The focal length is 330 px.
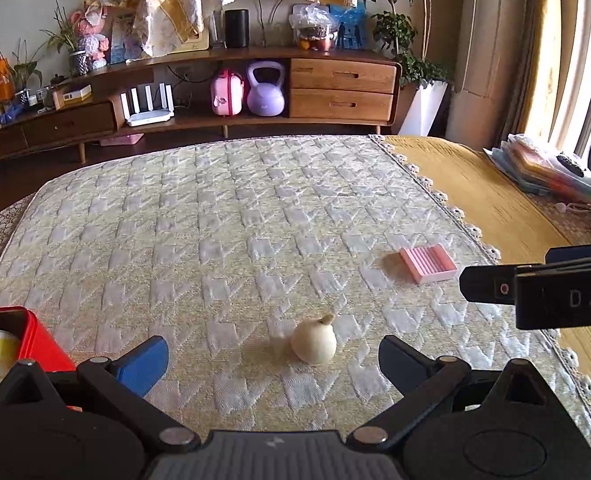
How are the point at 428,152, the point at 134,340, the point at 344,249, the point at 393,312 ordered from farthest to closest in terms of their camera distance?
the point at 428,152 → the point at 344,249 → the point at 393,312 → the point at 134,340

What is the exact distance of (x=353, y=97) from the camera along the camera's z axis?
143.8cm

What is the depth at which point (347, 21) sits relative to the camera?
1447 millimetres

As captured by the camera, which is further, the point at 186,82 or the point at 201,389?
the point at 186,82

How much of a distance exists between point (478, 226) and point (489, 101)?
1.477 meters

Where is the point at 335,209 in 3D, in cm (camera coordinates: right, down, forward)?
(4.2, -3.2, 34.3)

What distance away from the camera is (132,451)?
4.5 centimetres

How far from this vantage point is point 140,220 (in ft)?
1.040

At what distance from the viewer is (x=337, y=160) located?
43.2 cm

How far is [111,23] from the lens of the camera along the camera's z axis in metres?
1.269

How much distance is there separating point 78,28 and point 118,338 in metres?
1.814

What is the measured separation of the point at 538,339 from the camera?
8.59 inches

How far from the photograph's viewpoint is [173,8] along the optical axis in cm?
123.0

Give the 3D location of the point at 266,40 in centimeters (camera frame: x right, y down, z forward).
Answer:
(-13.5, -106.4, 152.3)

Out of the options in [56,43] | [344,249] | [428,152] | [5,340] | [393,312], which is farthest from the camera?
[56,43]

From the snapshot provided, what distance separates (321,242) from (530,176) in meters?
0.387

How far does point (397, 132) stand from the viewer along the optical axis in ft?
5.350

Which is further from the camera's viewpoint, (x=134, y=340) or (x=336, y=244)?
(x=336, y=244)

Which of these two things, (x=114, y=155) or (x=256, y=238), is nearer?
(x=256, y=238)

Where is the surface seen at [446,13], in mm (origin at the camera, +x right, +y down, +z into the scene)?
(802, -1190, 1294)

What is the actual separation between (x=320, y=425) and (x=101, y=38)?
1.919 meters

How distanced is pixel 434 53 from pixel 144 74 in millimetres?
1482

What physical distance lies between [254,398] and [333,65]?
4.790 ft
